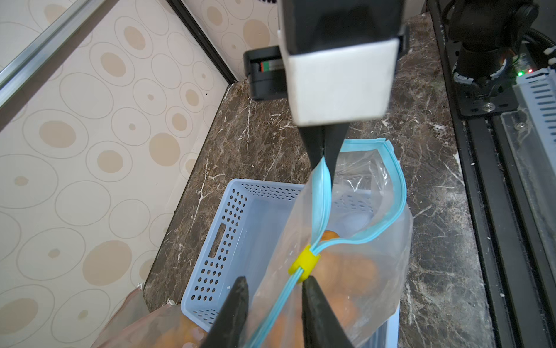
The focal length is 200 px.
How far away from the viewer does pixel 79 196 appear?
47.4 cm

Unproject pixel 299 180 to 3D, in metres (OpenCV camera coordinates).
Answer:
(0.051, 0.014, 0.463)

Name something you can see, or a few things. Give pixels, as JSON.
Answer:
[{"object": "blue zip strip", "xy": [321, 192]}, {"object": "yellow slider", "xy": [304, 262]}]

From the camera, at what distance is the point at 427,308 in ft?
0.893

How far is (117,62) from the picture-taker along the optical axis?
0.547m

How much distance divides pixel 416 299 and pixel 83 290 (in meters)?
0.701

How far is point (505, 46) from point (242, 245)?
0.565m

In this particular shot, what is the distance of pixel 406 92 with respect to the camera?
0.435 meters

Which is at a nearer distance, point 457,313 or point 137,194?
point 457,313

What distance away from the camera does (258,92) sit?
134mm

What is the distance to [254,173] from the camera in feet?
1.780

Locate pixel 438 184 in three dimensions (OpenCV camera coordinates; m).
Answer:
(0.266, 0.016, 0.331)

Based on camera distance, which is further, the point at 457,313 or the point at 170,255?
the point at 170,255

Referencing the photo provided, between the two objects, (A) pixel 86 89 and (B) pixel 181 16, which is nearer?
(A) pixel 86 89

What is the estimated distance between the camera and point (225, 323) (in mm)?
66

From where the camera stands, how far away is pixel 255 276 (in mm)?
402

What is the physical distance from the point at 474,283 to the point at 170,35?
3.155ft

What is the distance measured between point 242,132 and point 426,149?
0.495 meters
